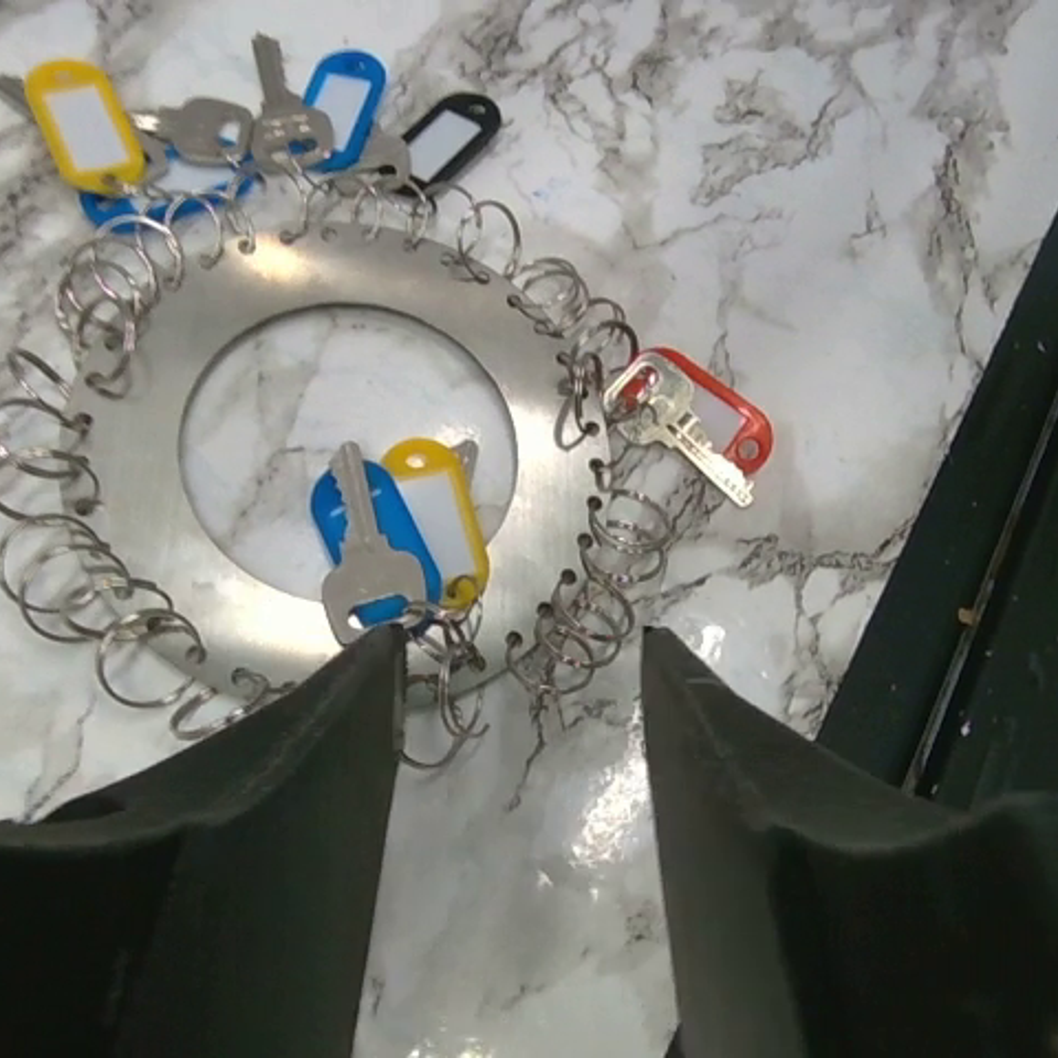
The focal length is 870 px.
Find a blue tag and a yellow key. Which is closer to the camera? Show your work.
Blue tag: at (344, 87), depth ~ 26.7 cm
Yellow key: at (80, 115), depth ~ 23.7 cm
Compare the depths: 23.7 < 26.7
Closer: yellow key
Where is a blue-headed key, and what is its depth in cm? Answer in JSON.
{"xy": [384, 567], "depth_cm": 21.1}
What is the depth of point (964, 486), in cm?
28.3
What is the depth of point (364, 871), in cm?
11.6
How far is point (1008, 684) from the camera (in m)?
0.259
